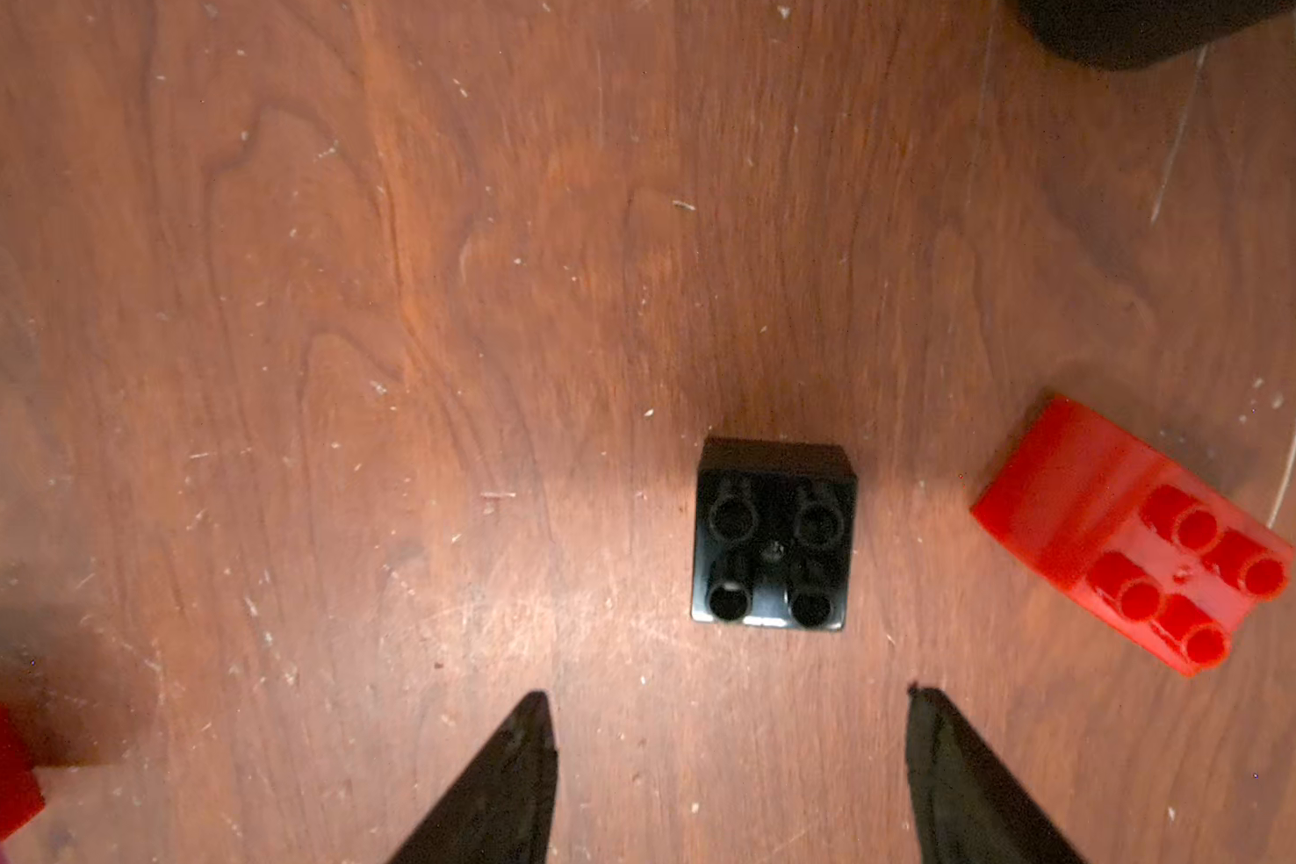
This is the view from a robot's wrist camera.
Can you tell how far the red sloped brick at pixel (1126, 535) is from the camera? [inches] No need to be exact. 5in
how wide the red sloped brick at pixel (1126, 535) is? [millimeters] 32mm
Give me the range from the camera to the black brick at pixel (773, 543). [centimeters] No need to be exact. 12cm
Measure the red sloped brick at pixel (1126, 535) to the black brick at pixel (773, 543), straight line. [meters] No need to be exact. 0.07m
